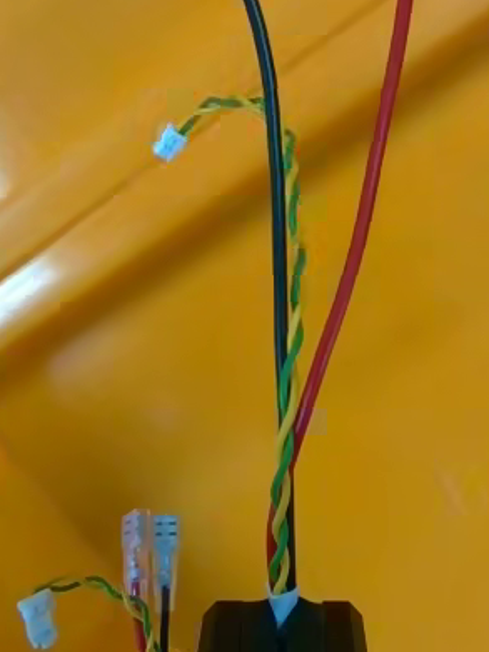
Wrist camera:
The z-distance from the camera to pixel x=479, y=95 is 20.6 centimetres.
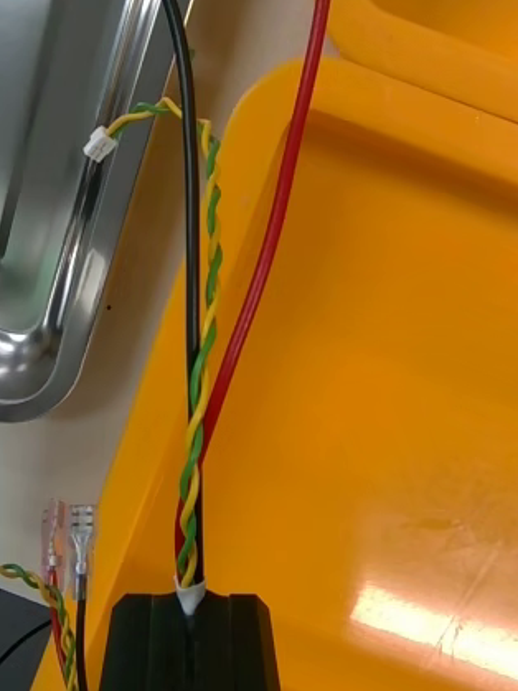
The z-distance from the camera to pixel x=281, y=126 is 18.9 centimetres.
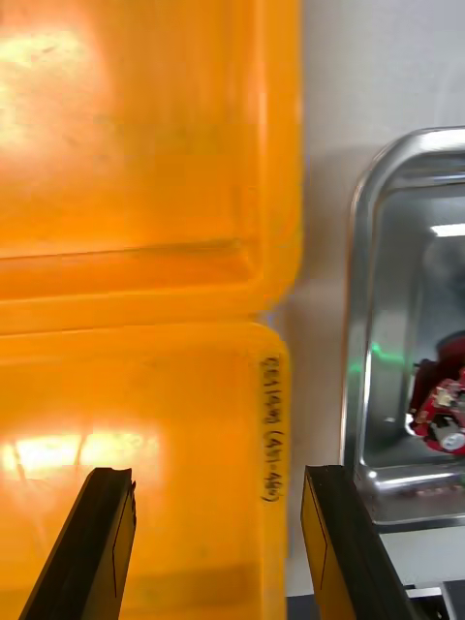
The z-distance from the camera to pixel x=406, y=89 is 19.9 centimetres.
